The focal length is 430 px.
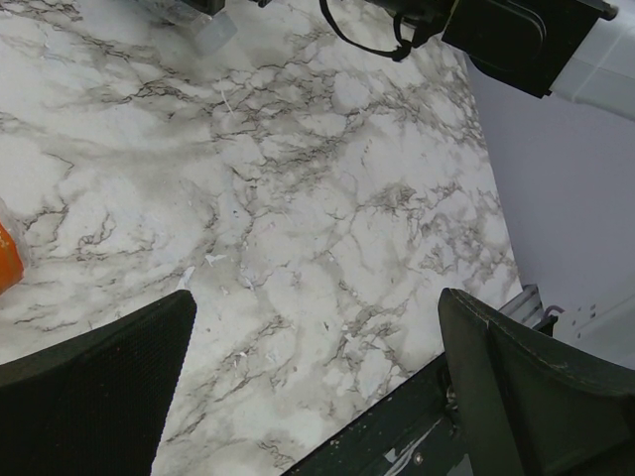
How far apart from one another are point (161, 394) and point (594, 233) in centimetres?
80.2

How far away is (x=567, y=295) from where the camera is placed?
77.0 centimetres

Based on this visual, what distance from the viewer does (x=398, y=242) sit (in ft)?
1.677

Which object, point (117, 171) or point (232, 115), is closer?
point (117, 171)

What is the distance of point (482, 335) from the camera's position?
0.106 metres

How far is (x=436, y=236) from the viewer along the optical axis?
1.907 ft

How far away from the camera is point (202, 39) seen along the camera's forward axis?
0.361m

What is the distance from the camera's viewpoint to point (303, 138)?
0.426 m

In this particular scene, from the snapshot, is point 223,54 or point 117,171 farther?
point 223,54

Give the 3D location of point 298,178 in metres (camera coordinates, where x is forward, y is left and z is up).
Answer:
(0.411, 0.018, 0.057)

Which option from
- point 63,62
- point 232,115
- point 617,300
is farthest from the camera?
point 617,300

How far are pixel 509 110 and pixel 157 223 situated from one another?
70.8cm

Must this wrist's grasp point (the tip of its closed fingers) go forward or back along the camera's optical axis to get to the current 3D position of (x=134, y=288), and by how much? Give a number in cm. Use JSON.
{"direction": "forward", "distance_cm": 13.3}

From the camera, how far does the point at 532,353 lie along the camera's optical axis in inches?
3.36

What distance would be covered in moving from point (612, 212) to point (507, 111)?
0.255 meters

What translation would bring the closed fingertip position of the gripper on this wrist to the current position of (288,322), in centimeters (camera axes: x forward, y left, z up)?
(21.8, 2.4, -5.2)

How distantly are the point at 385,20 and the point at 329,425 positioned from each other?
20.62 inches

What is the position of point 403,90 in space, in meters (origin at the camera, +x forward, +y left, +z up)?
(0.591, -0.119, 0.204)

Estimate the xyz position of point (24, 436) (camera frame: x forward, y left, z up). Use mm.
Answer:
(69, 46, -31)

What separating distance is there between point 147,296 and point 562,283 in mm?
746

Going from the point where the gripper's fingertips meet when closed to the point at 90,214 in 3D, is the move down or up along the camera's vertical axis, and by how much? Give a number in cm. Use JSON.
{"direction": "up", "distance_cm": 3.5}

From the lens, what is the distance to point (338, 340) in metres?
0.407

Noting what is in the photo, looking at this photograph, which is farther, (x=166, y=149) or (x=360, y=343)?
(x=360, y=343)

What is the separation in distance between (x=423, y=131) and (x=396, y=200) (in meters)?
0.147

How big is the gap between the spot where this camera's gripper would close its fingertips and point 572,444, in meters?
0.093

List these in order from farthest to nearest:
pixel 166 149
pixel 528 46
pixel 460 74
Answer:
pixel 460 74 → pixel 166 149 → pixel 528 46

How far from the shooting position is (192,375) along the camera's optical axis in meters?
0.299
